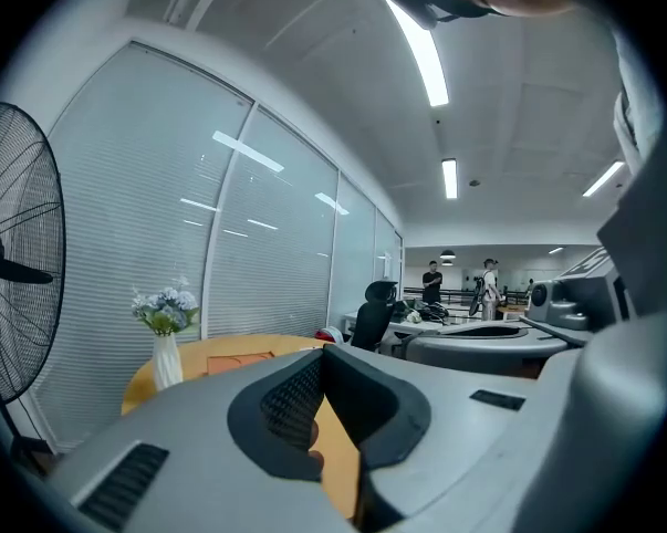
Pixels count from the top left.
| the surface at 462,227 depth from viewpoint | 3.546 meters |
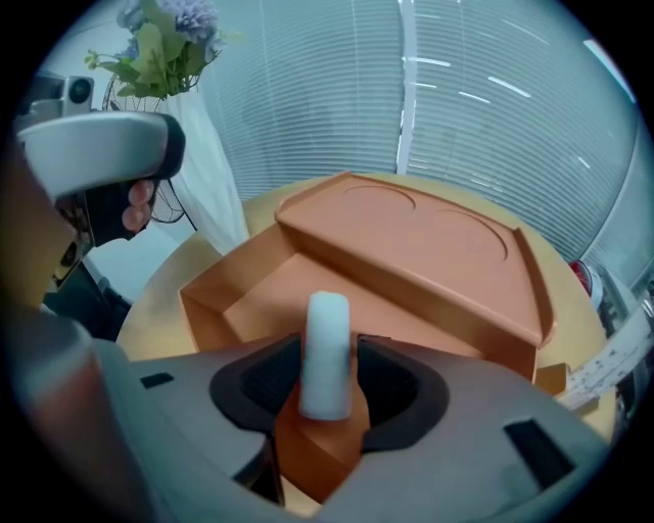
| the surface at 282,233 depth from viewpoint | 0.168 meters |
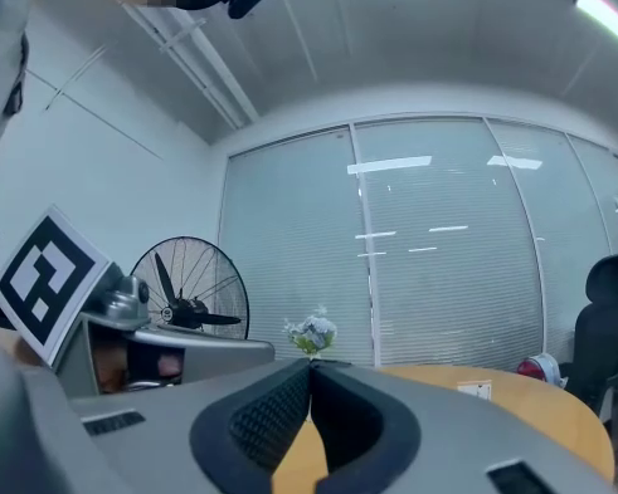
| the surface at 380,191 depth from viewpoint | 1.170 meters |
